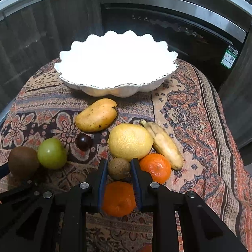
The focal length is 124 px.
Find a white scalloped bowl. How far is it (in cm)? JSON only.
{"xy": [117, 89], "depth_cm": 18.4}
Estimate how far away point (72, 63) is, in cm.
27.0
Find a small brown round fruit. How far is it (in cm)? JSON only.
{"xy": [119, 167], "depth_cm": 11.2}
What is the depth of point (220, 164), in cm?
16.7
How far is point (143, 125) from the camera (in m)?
0.209
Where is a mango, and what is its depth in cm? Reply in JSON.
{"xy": [97, 115], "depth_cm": 19.4}
